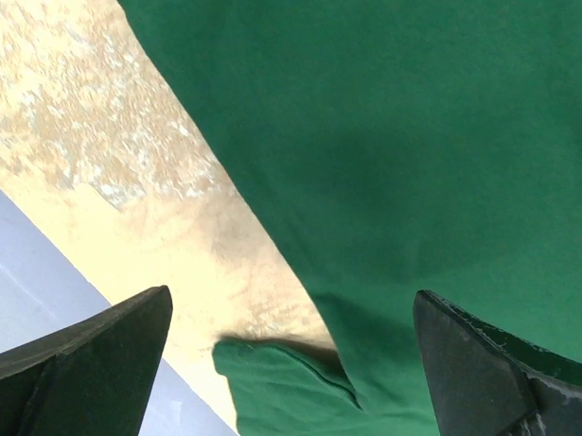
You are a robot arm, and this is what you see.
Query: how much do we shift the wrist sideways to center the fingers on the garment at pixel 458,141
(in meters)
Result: 0.052 meters right
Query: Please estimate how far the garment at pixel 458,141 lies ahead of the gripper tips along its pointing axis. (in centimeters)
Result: 2.1 centimeters
